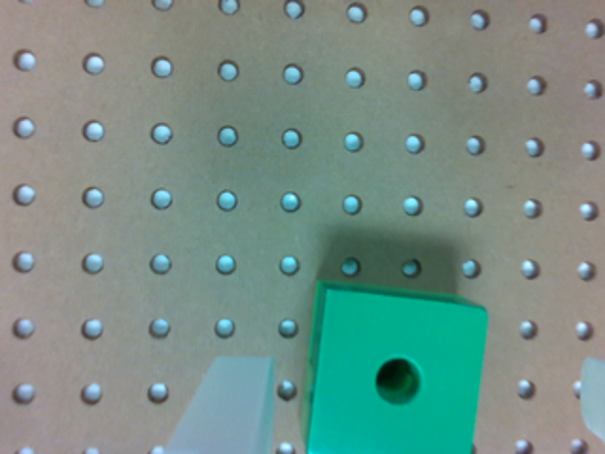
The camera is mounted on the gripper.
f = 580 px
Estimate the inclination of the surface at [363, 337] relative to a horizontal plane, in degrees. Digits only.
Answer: 1
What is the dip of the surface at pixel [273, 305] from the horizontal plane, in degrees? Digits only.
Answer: 0
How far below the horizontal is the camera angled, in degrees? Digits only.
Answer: 83
